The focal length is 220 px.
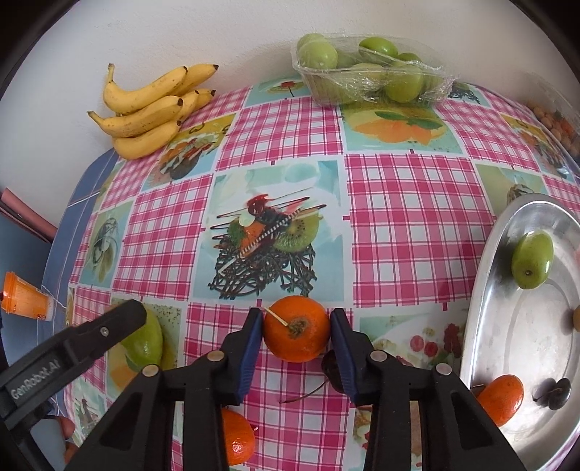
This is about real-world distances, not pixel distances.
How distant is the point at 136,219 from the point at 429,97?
363mm

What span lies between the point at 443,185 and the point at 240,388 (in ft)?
0.625

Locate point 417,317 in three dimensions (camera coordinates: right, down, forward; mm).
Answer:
(76, 39, 119)

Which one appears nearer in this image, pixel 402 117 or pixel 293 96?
pixel 402 117

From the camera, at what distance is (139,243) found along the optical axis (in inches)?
7.86

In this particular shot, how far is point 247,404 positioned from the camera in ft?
0.402

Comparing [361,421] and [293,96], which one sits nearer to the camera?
[361,421]

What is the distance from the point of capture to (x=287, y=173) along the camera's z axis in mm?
180

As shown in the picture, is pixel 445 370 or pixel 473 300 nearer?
pixel 445 370

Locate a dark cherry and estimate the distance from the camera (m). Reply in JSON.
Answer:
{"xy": [330, 362], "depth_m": 0.112}

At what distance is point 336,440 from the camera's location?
10.2 cm

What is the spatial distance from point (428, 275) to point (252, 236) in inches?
5.06

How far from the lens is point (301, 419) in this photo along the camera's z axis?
112mm

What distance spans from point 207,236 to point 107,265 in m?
0.163

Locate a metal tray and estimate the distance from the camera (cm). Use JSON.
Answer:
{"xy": [482, 290], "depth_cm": 8.6}

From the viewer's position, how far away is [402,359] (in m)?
0.113

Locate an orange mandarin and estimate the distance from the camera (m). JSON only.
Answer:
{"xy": [296, 328], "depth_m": 0.107}

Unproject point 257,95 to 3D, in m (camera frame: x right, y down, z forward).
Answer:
(-0.053, -0.229, 0.256)

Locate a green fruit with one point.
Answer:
(532, 259)

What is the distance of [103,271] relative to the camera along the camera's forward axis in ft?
0.668

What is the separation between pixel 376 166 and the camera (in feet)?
0.536
